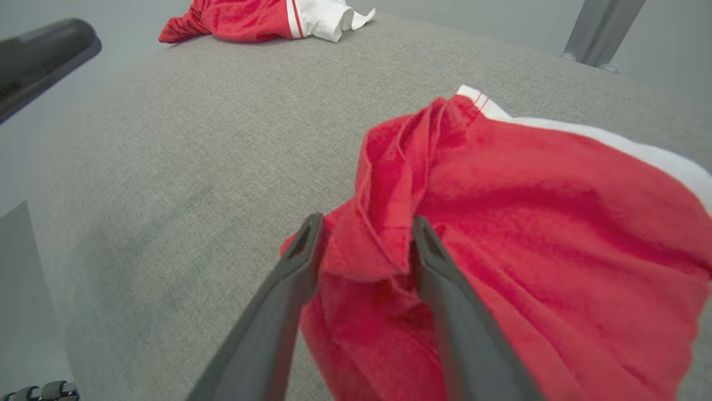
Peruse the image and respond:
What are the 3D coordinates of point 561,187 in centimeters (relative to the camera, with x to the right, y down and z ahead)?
(9.9, -0.6, 13.1)

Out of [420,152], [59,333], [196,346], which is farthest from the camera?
[59,333]

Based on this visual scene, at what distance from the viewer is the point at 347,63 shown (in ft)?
0.93

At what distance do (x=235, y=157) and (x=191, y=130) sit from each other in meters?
0.07

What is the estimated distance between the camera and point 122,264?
0.648ft

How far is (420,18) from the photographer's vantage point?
620 mm

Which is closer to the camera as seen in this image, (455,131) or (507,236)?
(507,236)

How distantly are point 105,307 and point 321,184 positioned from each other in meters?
0.17

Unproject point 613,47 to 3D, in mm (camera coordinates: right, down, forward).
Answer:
(427, -253, 432)

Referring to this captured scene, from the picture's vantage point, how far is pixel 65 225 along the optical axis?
0.24m

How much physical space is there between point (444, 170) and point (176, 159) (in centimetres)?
23.0

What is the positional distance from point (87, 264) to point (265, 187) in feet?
0.51

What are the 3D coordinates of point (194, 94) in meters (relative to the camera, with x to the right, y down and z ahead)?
(-0.177, -0.115, 0.295)

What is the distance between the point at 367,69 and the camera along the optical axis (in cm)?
27.1

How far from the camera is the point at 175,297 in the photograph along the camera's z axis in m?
0.17

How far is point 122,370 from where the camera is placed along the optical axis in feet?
0.52

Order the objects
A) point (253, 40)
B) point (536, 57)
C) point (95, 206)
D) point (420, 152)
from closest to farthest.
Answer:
point (420, 152) → point (95, 206) → point (536, 57) → point (253, 40)

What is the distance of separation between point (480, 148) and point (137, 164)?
293 millimetres

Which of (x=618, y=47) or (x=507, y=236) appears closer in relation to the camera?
(x=507, y=236)

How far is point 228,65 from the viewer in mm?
320

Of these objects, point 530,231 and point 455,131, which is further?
point 455,131

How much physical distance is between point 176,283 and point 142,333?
3.5cm

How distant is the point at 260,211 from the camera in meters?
0.19
